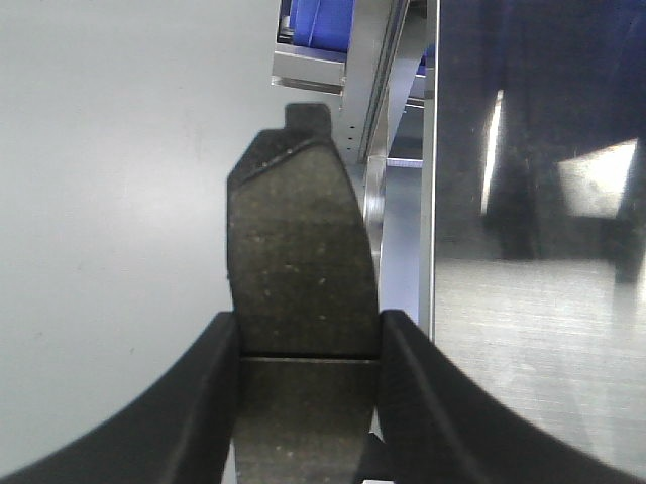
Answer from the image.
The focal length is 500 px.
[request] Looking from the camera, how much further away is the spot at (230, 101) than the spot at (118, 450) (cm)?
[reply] About 113 cm
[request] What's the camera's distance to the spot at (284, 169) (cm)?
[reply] About 11 cm
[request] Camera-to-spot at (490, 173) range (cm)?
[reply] About 33 cm
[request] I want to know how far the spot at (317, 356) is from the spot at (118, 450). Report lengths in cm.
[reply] About 6 cm
